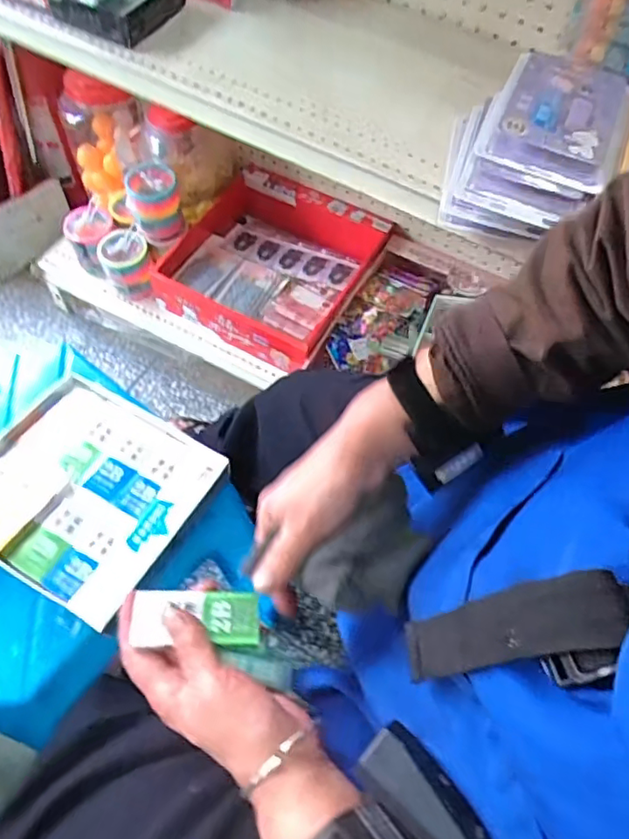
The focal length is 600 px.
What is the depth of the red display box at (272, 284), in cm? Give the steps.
Opposite edges: (190, 226), (342, 310)
Physical span ≈ 31.2 cm
Apparent span = √((342 − 190)² + (310 − 226)²) = 174 px
Depth = focal length × physical span / apparent span = 600 × 31.2 / 174 = 107.6 cm
